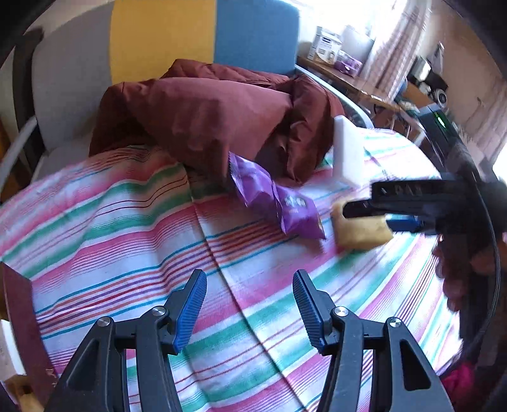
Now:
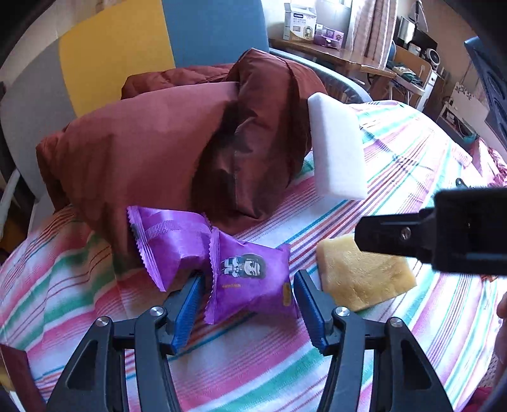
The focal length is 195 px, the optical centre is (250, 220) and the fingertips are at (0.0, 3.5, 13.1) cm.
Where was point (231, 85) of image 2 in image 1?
[287, 95]
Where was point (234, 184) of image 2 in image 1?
[287, 158]
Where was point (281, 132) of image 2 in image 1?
[317, 135]
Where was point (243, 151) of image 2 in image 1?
[295, 139]
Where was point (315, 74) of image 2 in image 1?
[339, 101]
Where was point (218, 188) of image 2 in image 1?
[276, 158]
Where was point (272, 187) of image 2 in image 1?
[307, 166]
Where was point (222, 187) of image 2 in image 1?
[279, 158]
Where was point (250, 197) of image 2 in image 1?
[293, 169]
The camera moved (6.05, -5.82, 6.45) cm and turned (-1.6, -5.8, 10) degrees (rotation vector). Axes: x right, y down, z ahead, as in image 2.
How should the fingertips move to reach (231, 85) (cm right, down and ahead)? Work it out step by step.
In image 1: (287, 95)
Lens distortion: too large to triangulate
Estimated depth ≈ 14.6 cm
Right of the camera ≈ -1.7 cm
Down from the camera ≈ -12.3 cm
Offset = (right, down, depth) − fingertips = (-1.7, -12.3, 14.6) − (0.0, 3.5, 13.1) = (-1.7, -15.8, 1.5) cm
Between the fingers? no
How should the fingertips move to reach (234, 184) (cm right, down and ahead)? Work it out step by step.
In image 1: (287, 158)
Lens distortion: small
Corrected for the turn = (287, 158) rotated by (1.6, 5.8, -10) degrees = (296, 143)
Shift in x = 296 − 234 = 62 px
Pixels from centre = 296 − 250 = 46 px
Depth = (focal length × move right − pixels from centre × move ahead) / shift = (195 × 6.05 − 46 × 6.45) / 62 = (1179.75 − 296.7) / 62 = 883.05 / 62 = 14.2 cm
Right of the camera = (x − centre x) × depth / focal length = (234 − 250) × 14.2 / 195 = -1.2 cm
Down from the camera = (y − centre y) × depth / focal length = (184 − 220) × 14.2 / 195 = -2.6 cm
Offset = (right, down, depth) − fingertips = (-1.2, -2.6, 14.2) − (0.0, 3.5, 13.1) = (-1.2, -6.1, 1.1) cm
Between the fingers? no
